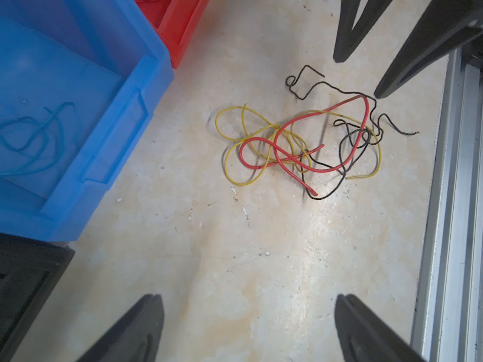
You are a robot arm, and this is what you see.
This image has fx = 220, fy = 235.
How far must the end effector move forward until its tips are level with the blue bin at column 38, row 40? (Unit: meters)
0.182 m.
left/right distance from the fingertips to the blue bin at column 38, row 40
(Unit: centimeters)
Left by 19.4 cm.
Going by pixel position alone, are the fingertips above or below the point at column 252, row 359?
Above.
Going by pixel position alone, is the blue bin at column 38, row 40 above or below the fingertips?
Above.
